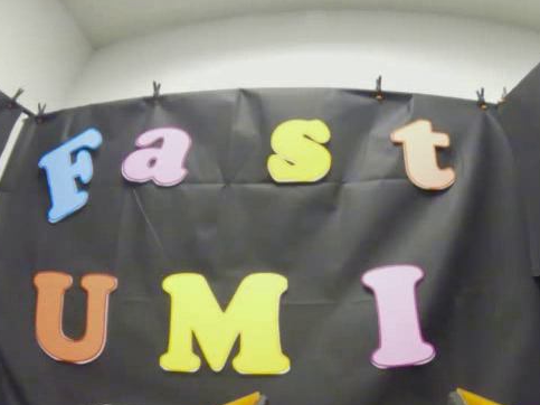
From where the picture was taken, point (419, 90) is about 51 in away.
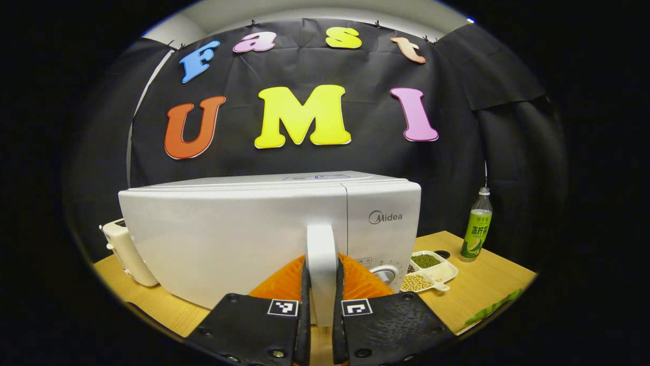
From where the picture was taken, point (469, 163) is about 23 in away.
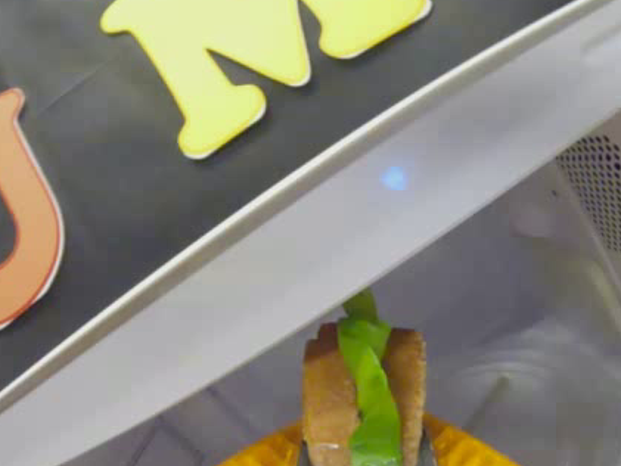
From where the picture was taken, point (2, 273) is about 21 in away.
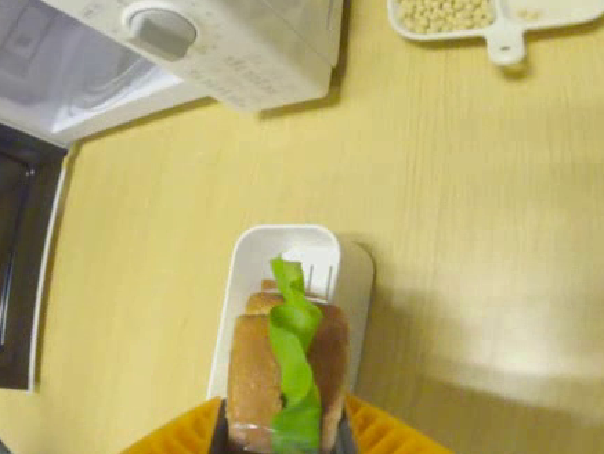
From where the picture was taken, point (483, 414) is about 8 in away.
